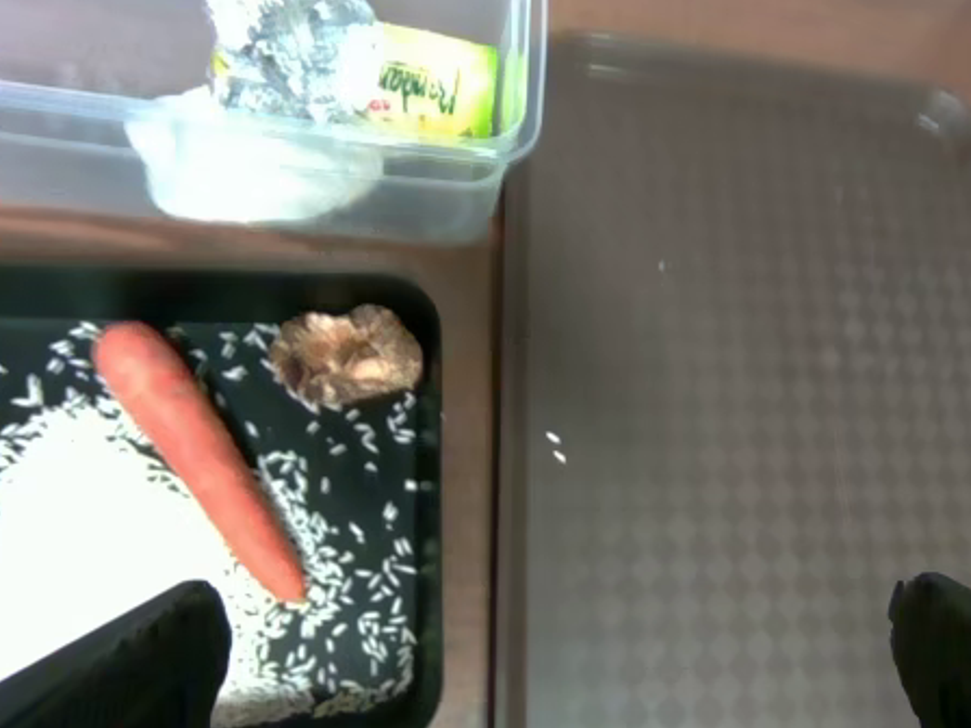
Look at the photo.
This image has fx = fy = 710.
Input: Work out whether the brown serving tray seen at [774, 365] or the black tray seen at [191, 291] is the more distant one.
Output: The brown serving tray.
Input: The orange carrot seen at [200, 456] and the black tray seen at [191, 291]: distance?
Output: ~7.3 centimeters.
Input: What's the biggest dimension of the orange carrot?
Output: ~13.2 centimeters.
